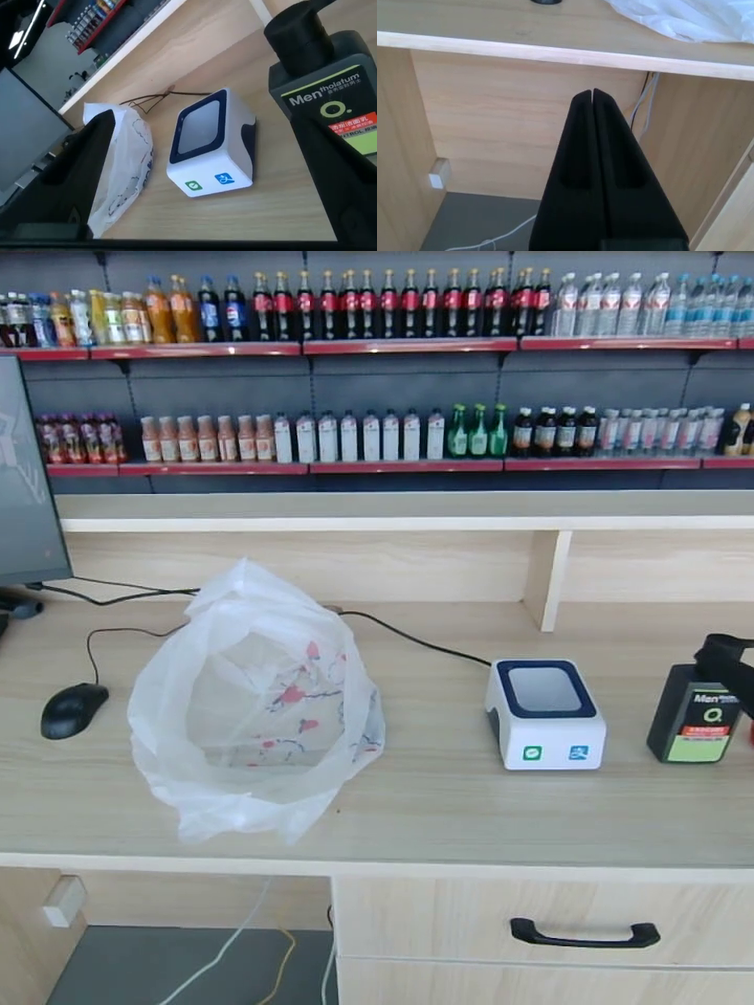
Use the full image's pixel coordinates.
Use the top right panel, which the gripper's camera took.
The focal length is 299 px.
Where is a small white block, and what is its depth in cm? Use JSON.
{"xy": [441, 173], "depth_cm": 113.1}
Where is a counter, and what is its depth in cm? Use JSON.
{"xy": [460, 22], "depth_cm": 38.4}
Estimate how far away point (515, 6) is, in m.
0.448
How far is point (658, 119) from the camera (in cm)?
82.0
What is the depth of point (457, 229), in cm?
117.0
